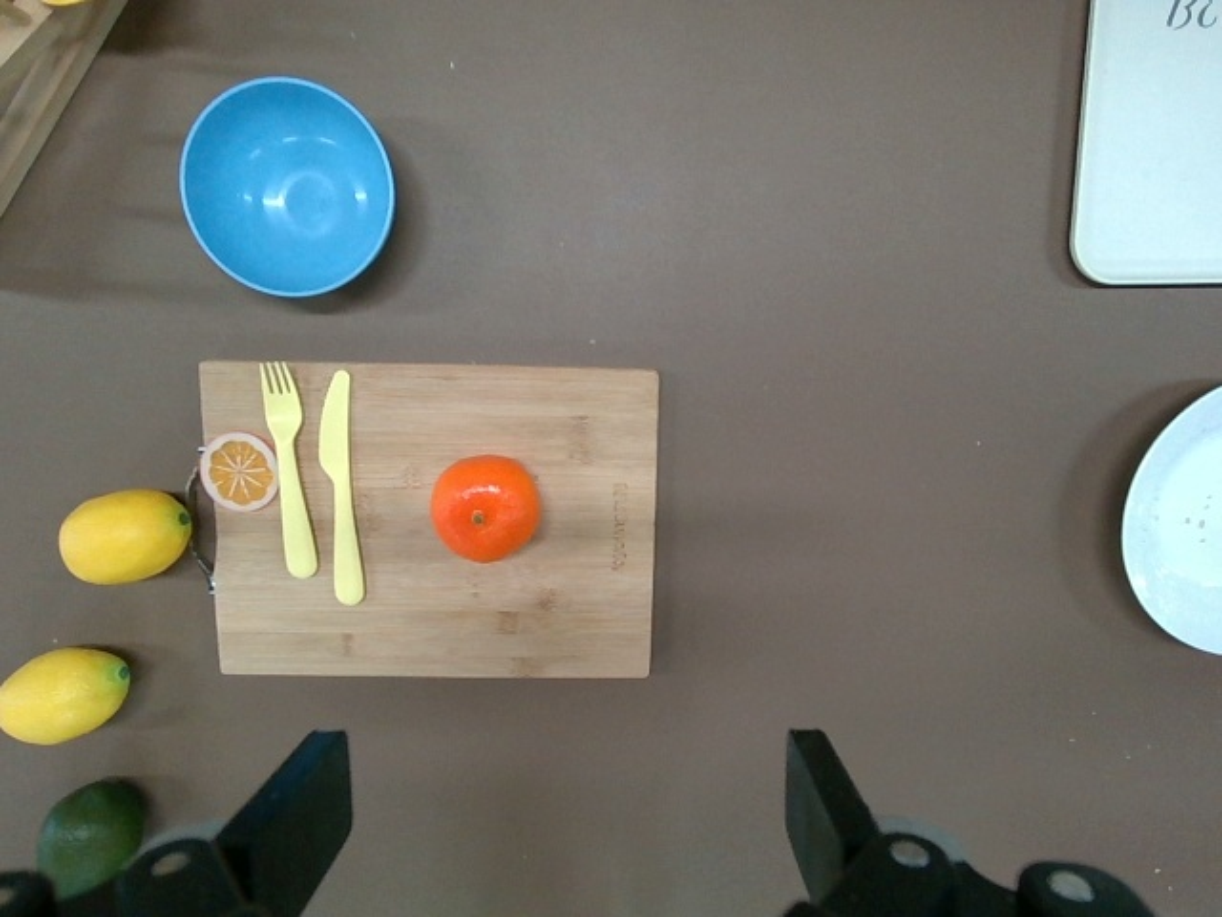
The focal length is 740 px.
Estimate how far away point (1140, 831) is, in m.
0.630
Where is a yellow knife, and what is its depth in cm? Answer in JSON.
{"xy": [333, 430], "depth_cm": 53.2}
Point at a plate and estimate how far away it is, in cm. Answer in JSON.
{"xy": [1173, 507], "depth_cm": 57.9}
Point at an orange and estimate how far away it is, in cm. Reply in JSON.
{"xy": [485, 507], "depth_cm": 49.1}
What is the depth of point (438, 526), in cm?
49.9
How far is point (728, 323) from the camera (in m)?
0.549
